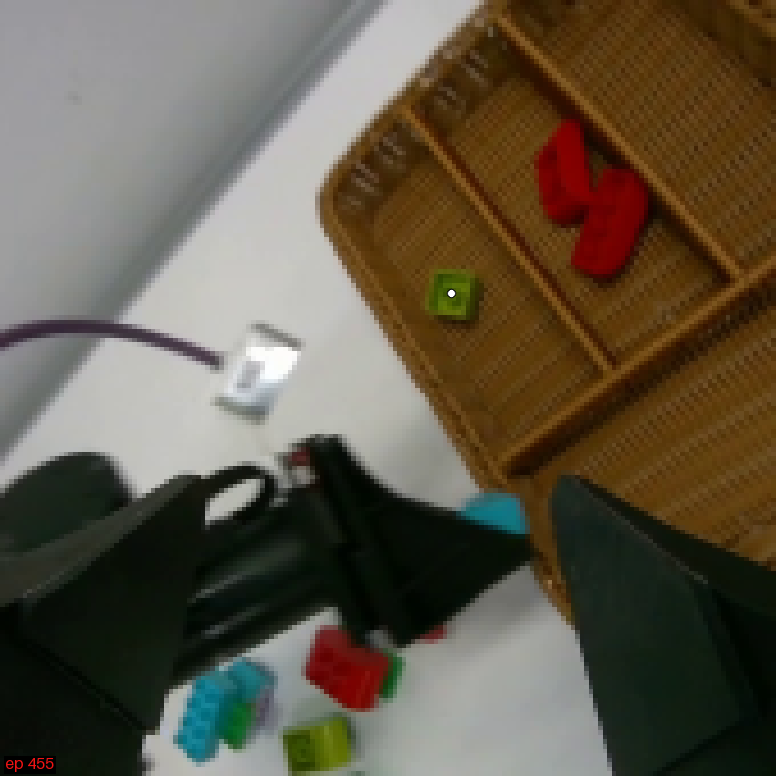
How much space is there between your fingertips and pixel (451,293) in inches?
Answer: 13.3
